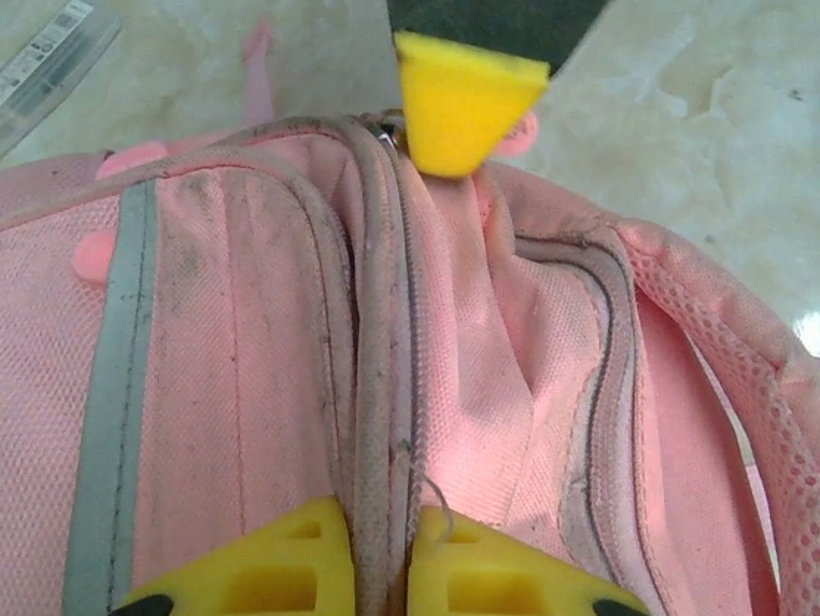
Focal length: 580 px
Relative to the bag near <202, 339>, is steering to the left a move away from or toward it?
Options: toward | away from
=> toward
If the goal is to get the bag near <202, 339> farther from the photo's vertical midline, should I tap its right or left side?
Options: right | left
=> right
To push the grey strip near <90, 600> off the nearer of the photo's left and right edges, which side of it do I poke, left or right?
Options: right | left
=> right
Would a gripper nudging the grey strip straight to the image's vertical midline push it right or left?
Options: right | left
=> right
